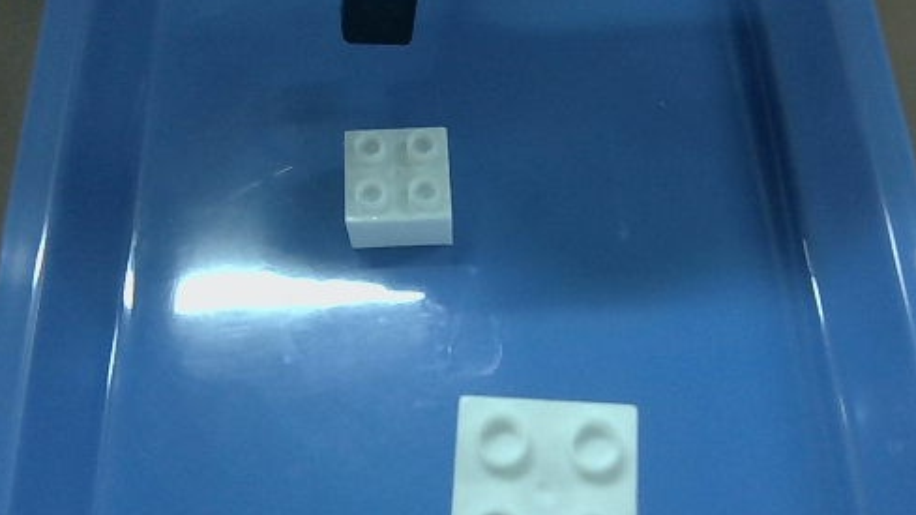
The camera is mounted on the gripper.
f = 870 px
At which pixel can you see any resting block, and how far away, in centimetres?
(399,186), 26.0 cm

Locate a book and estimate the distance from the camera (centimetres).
Not in frame

